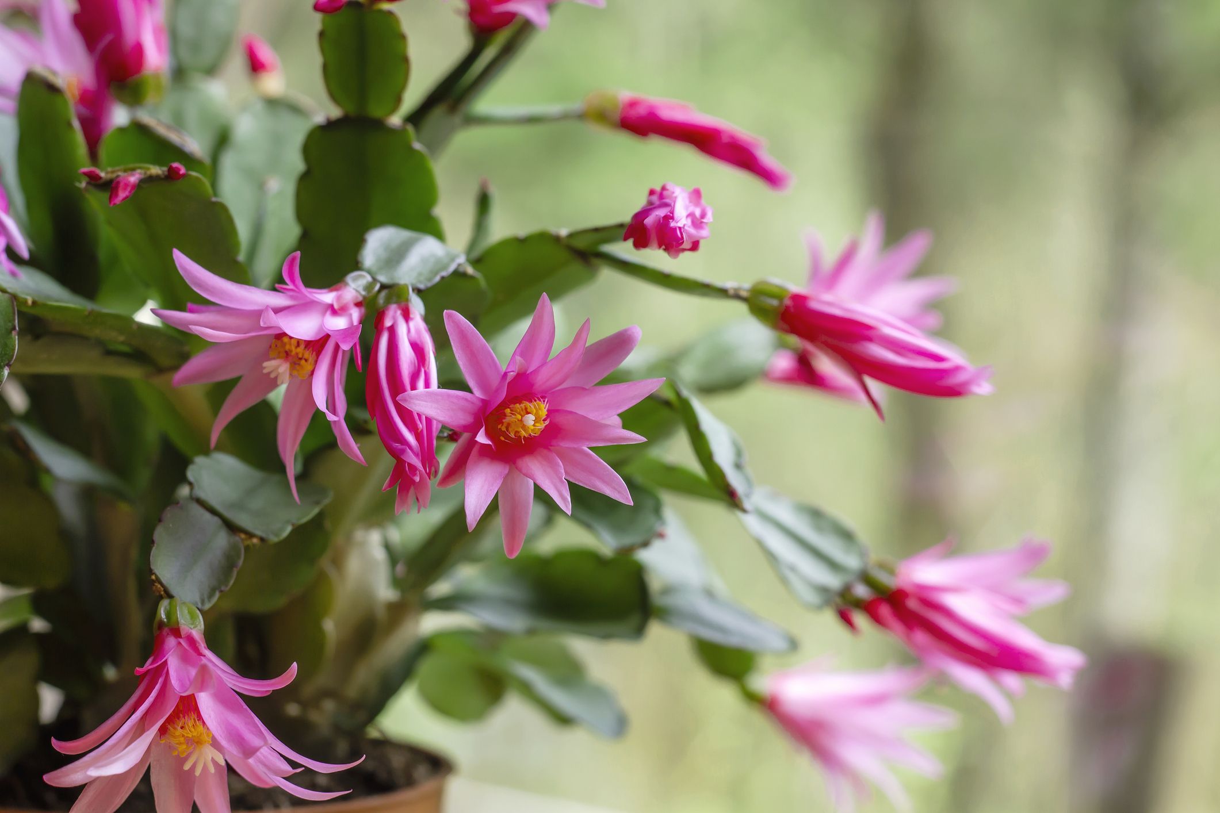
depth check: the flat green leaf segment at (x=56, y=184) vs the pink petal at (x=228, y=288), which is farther flat green leaf segment
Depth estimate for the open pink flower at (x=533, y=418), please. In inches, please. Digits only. 9.6
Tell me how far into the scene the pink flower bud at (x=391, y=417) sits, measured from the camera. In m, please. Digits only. 0.242
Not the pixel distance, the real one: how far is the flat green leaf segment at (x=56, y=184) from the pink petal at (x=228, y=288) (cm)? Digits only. 7.6
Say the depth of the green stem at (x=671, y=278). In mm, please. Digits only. 278
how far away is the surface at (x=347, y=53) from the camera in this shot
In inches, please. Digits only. 11.1
